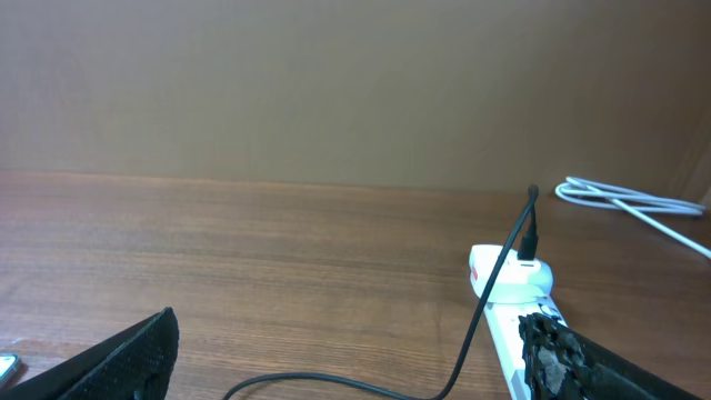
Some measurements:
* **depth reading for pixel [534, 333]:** 0.090 metres
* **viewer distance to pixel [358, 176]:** 0.640 metres
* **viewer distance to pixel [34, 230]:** 0.487 metres
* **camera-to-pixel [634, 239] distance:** 0.504 metres
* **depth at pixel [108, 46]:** 0.571 metres
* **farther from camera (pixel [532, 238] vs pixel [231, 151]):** pixel [231, 151]
